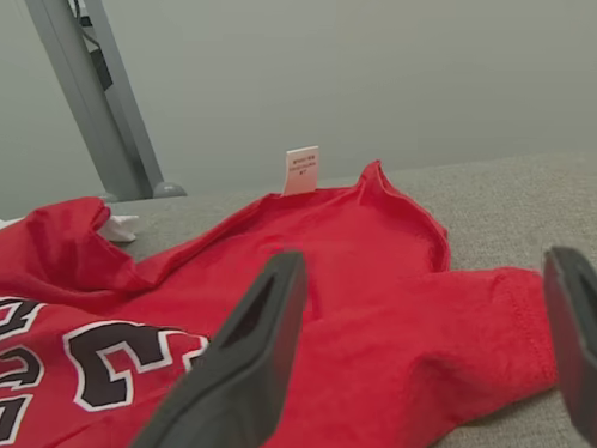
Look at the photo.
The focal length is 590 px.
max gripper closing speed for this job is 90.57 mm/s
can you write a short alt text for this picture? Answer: a red garment with black and white lettering lies crumpled on a grey surface in front of a robot gripper.
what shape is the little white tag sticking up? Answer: roughly rectangular
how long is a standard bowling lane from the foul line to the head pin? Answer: it's 60 feet, or about 18.3 metres.
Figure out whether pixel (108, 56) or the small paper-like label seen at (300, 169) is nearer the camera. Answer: the small paper-like label seen at (300, 169)
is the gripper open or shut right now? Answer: it's open, with a wide gap between the two fingers.
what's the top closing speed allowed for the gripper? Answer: 90.57 mm/s
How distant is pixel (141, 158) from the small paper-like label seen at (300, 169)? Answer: about 41.7 centimetres
